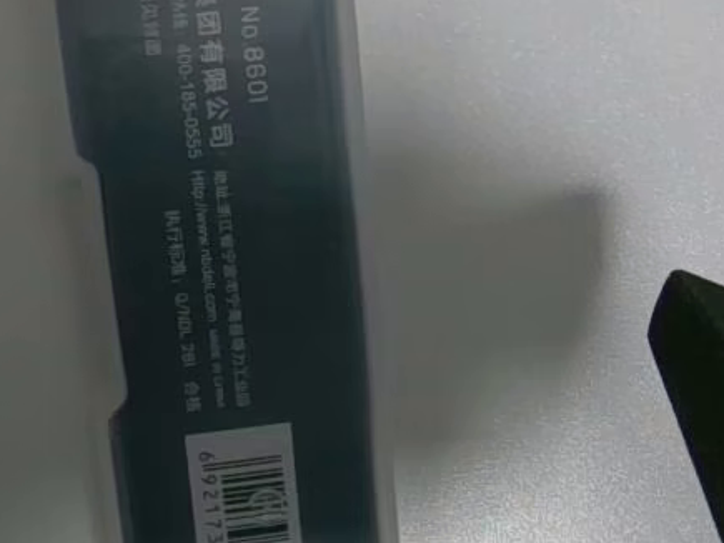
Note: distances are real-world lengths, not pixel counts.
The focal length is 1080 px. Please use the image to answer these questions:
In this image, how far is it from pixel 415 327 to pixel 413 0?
4.3cm

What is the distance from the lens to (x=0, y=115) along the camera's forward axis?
0.451 ft

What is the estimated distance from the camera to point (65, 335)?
5.58 inches

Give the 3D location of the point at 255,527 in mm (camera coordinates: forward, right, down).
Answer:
(134, -13, 32)

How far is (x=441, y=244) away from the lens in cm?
15.1

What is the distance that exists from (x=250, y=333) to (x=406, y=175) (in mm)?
33

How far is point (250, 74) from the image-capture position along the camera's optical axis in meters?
0.129

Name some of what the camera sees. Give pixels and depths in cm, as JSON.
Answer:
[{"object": "bar", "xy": [233, 247], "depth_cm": 13.0}]

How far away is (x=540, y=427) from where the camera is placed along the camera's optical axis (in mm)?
157

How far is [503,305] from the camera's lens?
15.4cm

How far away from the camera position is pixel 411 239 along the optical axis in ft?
0.494

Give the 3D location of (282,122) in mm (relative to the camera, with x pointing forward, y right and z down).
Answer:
(130, -10, -17)

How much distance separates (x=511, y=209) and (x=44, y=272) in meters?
0.063

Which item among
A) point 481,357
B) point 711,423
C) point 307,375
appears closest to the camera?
point 711,423

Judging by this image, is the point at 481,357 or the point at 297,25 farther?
the point at 481,357

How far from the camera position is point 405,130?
14.9 cm

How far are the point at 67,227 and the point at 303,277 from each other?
0.034 metres

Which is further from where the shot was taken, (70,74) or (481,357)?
(481,357)
